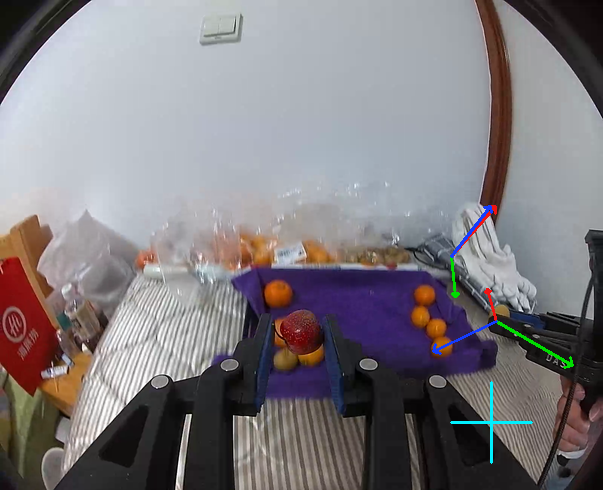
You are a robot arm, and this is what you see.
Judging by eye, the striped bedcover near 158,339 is 27.3 cm from the camera.
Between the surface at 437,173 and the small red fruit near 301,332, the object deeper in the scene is the surface at 437,173.
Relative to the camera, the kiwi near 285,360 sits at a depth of 24.2 cm.
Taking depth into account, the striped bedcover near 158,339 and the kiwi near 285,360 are 18.6 cm apart.
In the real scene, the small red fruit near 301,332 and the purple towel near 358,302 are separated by 27.4 cm, point to point.
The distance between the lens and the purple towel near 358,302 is 36.7 cm.
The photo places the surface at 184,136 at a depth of 39.4 cm.
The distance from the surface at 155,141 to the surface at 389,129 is 52.7 cm.
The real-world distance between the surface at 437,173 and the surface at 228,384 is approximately 65.8 cm.
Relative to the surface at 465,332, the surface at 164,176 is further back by 15.2 cm.
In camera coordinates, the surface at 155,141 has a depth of 38.4 cm.
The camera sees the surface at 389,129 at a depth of 44.4 cm.
